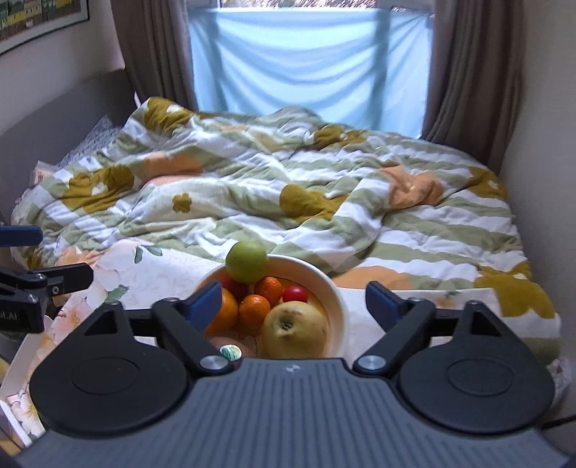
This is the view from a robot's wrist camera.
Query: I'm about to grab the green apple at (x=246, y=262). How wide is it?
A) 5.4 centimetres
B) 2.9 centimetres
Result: A
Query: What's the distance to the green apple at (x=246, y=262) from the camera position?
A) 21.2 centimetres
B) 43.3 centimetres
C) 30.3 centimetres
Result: C
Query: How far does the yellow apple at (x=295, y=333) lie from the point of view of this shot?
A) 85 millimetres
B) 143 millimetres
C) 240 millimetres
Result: C
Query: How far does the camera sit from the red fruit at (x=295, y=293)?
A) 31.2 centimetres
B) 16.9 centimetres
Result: A
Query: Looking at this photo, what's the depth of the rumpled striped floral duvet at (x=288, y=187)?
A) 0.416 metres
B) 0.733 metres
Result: B
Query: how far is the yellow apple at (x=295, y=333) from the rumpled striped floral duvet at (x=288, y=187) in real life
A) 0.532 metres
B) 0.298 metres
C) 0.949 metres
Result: A
